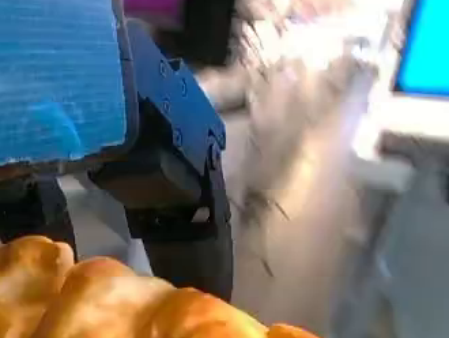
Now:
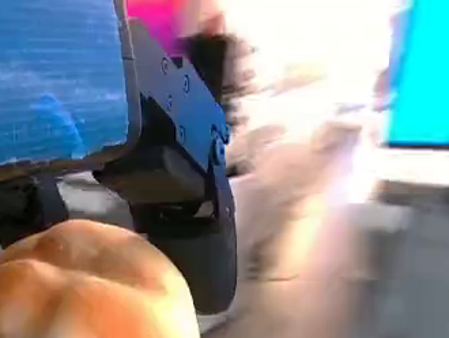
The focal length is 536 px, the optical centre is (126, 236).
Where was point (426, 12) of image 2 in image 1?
out of view
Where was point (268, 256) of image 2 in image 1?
[268, 202]
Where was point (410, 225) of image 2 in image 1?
[408, 188]
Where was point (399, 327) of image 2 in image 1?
[389, 294]
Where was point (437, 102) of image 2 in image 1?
out of view
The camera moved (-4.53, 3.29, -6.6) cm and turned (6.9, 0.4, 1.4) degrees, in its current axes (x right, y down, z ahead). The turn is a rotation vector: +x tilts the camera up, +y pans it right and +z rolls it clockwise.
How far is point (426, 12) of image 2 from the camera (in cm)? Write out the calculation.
Match in image 1: out of view, so can't triangulate
Estimated depth ≈ 115.4 cm
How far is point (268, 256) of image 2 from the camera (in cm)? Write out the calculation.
Match in image 1: (268, 202)
Lens distortion: small
Without the rotation = (268, 202) rotated by (-6.9, -0.4, -1.4) degrees = (264, 263)
Shift in y = 263 − 256 = 7 px, too small to triangulate
Estimated depth ≈ 264.0 cm
